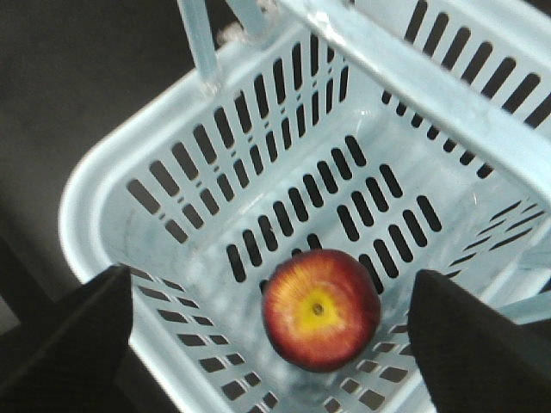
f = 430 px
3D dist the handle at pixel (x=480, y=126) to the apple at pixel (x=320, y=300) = 0.171 m.
